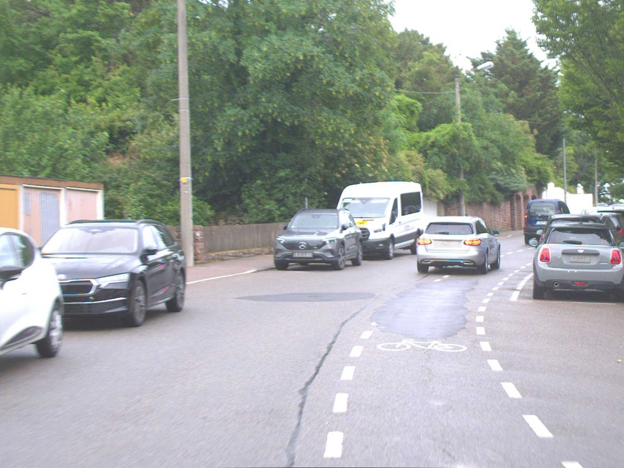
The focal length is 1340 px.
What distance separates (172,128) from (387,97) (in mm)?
7813

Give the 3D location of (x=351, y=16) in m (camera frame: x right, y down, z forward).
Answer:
(1.41, -7.66, 47.34)

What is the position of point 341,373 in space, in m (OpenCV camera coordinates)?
(0.31, 1.43, 13.82)

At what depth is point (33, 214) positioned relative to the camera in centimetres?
3077

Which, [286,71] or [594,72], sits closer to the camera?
[594,72]

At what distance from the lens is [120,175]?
5049 centimetres

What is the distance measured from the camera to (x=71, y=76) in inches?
2328

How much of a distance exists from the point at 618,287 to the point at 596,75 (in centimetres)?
514

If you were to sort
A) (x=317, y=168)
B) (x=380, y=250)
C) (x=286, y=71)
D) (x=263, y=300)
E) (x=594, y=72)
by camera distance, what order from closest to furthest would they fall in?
(x=263, y=300) < (x=594, y=72) < (x=380, y=250) < (x=286, y=71) < (x=317, y=168)

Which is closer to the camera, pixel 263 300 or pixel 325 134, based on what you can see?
pixel 263 300

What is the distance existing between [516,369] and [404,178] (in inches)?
1542

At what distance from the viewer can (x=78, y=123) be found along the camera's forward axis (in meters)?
51.0

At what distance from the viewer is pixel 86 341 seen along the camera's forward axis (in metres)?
17.7

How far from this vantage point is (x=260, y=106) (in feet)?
156

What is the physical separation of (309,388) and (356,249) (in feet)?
79.7

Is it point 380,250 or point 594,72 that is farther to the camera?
point 380,250

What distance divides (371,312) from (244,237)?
2003 centimetres

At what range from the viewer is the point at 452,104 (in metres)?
76.5

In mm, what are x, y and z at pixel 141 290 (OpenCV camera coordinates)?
(-2356, 780, 18511)

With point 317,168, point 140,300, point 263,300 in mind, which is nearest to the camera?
point 140,300

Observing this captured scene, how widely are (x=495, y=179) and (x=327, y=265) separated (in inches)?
1567

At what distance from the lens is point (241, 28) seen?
49305 millimetres

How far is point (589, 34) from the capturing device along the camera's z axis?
25345 mm
